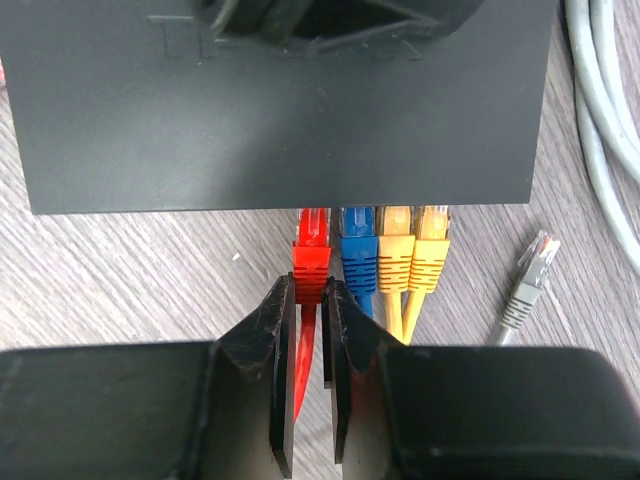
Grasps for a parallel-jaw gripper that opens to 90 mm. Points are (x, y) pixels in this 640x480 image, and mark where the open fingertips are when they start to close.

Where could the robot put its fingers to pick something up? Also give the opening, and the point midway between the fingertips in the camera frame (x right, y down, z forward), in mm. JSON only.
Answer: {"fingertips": [[482, 281], [545, 291]], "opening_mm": 30, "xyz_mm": [84, 21, 169]}

